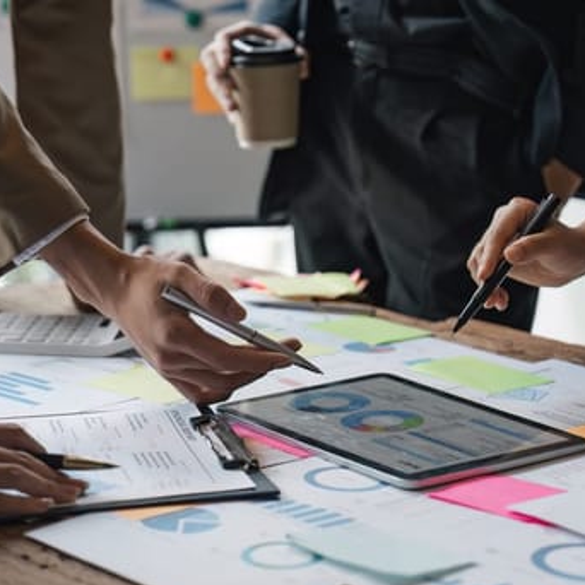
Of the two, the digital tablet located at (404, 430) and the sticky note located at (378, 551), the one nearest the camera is the sticky note.
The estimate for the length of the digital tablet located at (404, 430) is 0.2 m.
